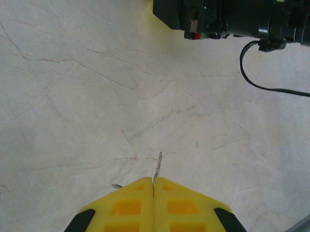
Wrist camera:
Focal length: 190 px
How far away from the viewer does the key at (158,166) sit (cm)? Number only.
19.3
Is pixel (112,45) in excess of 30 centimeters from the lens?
no
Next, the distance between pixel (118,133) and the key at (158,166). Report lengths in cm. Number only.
5.4
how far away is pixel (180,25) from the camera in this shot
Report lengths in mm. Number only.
177
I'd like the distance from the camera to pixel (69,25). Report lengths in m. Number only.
0.159
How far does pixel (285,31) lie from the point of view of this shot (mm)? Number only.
128
